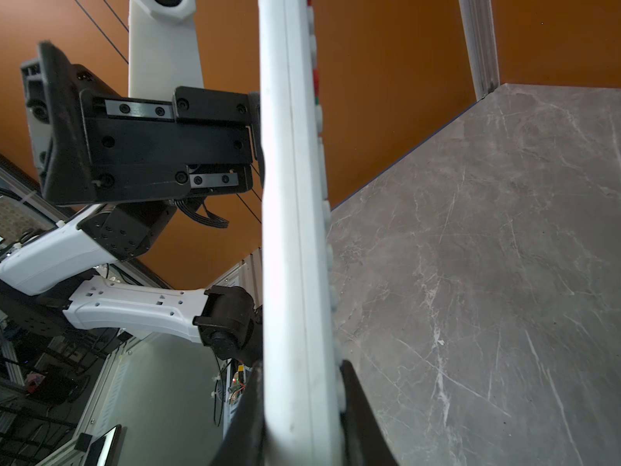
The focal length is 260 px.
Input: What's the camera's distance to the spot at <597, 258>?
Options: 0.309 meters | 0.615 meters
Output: 0.309 meters
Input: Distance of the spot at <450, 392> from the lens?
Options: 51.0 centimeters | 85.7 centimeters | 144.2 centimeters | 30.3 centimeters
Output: 30.3 centimeters
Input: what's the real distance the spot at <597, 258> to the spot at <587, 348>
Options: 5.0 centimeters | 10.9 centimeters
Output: 10.9 centimeters
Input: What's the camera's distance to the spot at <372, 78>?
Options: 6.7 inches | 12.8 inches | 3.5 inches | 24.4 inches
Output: 24.4 inches
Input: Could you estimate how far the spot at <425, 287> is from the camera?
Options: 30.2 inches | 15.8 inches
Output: 15.8 inches
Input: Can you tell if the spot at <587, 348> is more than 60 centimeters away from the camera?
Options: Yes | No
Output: No
